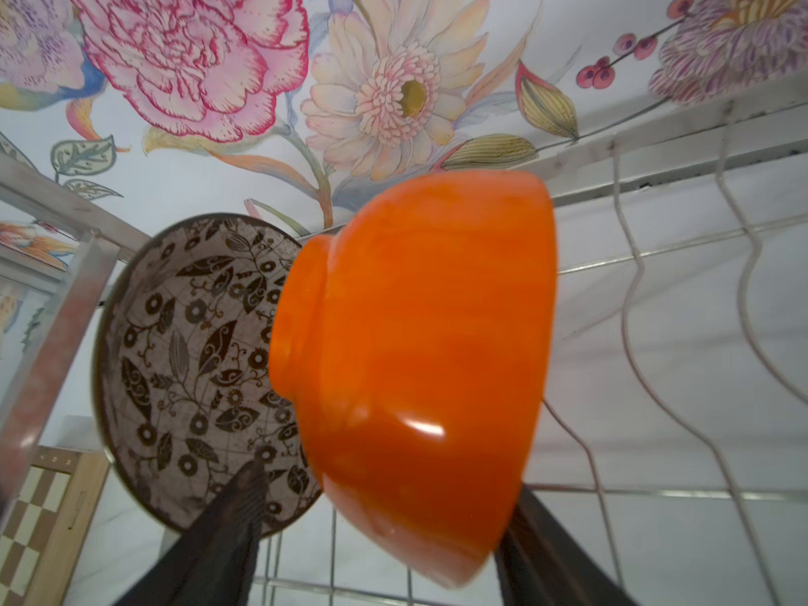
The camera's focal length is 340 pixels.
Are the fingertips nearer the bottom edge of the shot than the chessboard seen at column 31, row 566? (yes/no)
No.
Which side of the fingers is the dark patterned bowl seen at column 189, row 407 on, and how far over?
8.0 centimeters to the left.
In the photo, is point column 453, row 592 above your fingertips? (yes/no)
No.
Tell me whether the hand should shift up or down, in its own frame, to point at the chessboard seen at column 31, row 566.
Down.
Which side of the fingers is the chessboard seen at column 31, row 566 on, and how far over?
26.9 centimeters to the left.
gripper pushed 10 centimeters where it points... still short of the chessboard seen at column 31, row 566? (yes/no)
No.
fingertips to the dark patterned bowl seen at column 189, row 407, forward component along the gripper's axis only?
4.7 centimeters.
